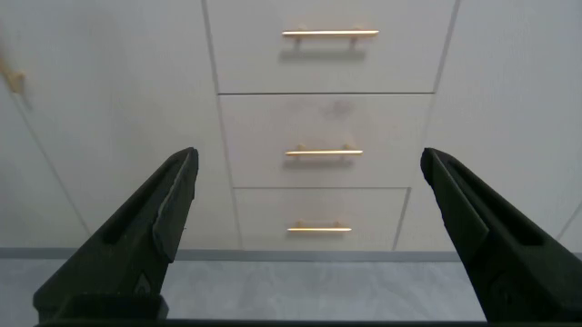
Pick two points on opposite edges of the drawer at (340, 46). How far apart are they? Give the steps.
Physical size ≈ 40.9 cm
Edges: (214, 46), (443, 46)
Apparent size = 443 − 214 = 229 px
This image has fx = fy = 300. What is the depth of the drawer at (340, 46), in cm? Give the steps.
Depth = focal length × physical size ÷ apparent size = 300 × 40.9 ÷ 229 = 53.6 cm
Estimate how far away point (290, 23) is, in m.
0.500
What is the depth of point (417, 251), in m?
0.864
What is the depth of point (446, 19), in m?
0.507
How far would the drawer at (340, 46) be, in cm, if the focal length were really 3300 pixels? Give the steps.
Depth = focal length × physical size ÷ apparent size = 3300 × 40.9 ÷ 229 = 589.4 cm
